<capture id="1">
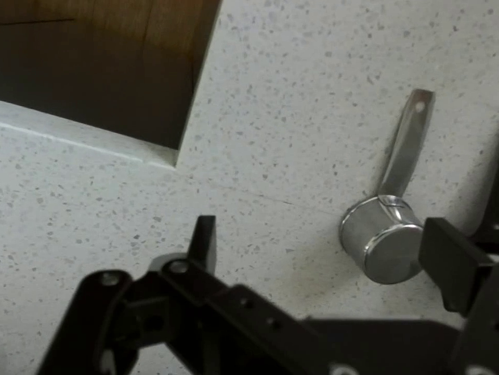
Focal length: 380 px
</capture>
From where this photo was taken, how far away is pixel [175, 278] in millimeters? 108 mm
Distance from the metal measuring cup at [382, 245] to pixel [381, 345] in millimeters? 159 mm
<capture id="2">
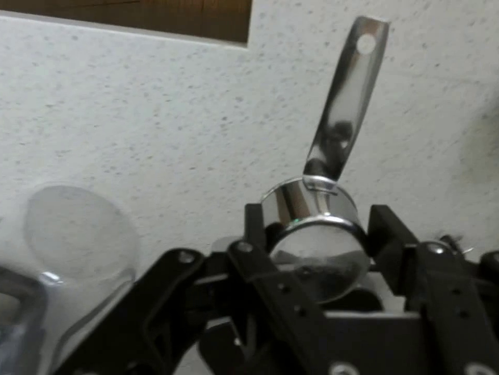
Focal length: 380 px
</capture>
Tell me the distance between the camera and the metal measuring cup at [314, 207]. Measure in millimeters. 156 mm
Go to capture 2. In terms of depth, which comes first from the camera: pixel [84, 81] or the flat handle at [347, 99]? the flat handle at [347, 99]
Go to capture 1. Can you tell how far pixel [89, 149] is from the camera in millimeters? 218 mm
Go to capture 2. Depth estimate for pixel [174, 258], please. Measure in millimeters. 115 mm
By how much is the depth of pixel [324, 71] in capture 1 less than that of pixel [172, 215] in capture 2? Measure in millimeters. 111 mm
